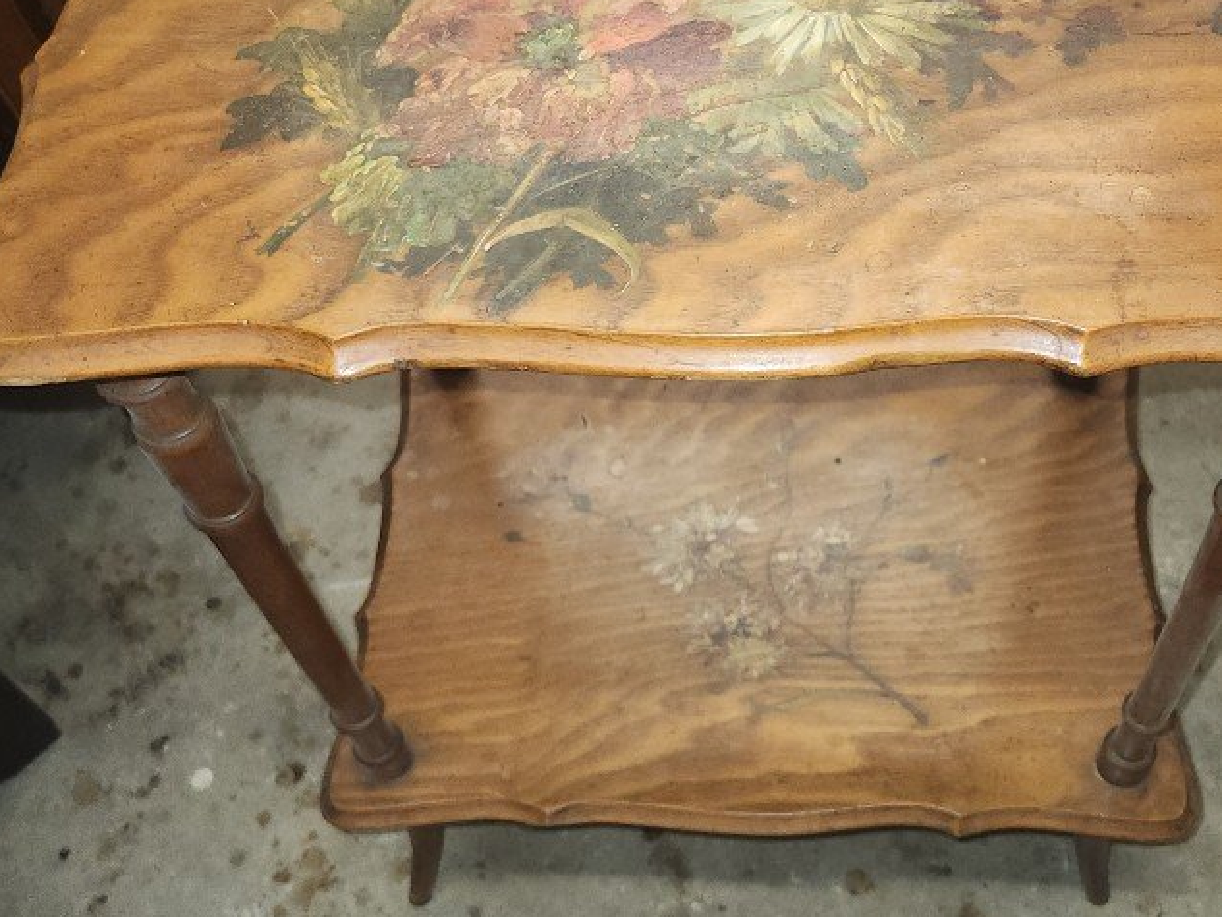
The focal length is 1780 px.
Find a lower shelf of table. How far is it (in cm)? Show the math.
Location: (763, 607)
Edge pixels: (365, 607), (1151, 607)
Apparent span = 1151 - 365 = 786 px
Real span ≈ 46.7 cm
Depth = focal length × real span / apparent span = 1780 × 46.7 / 786 = 105.8 cm
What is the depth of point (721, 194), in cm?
74.5
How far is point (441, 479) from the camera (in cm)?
111.7
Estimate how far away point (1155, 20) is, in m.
0.79
